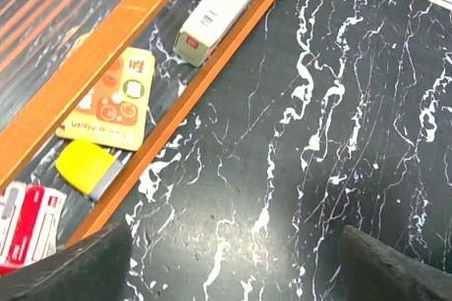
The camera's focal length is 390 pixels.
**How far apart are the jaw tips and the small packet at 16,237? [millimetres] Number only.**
250

